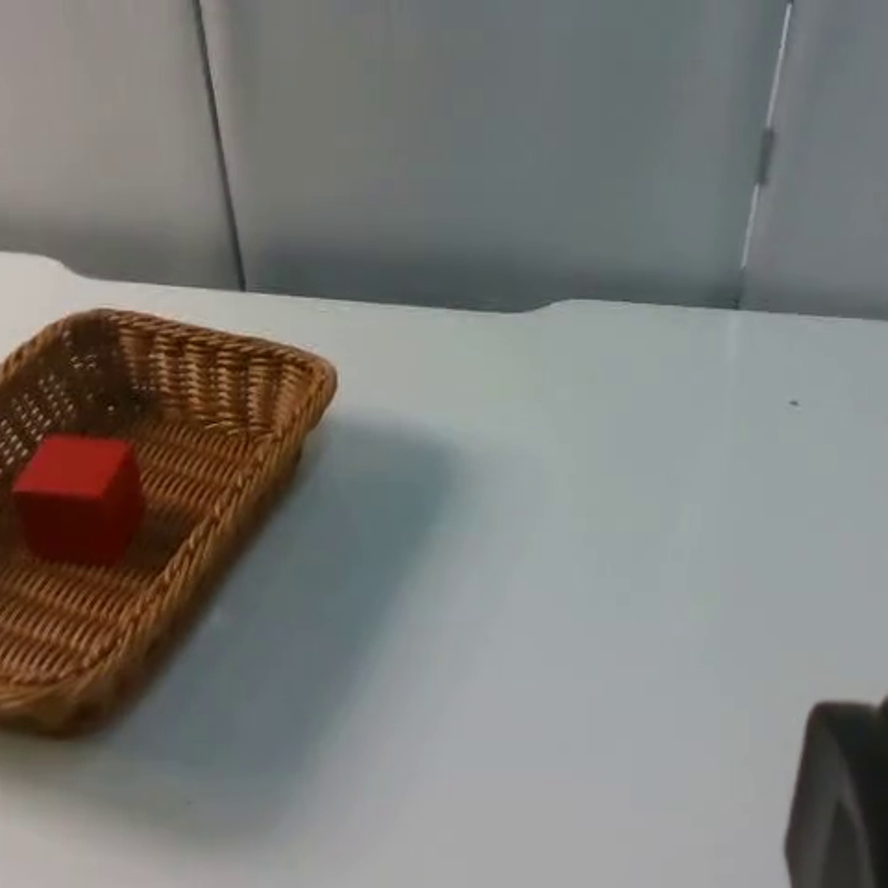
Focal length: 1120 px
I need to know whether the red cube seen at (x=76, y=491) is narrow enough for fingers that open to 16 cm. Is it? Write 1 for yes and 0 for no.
1
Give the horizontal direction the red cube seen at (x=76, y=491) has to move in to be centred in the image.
Right.
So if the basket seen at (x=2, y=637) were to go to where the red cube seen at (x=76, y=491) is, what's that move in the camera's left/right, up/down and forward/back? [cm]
3.3 cm right, 7.7 cm up, 1.4 cm forward.
